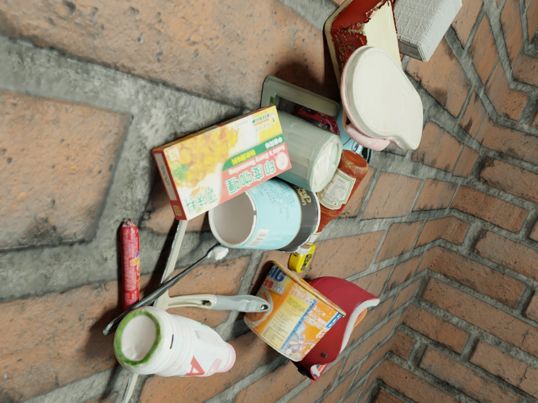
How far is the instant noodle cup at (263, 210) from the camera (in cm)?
66.4
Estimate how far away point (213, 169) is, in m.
0.545
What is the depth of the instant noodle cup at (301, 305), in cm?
86.5
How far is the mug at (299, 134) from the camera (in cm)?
64.3
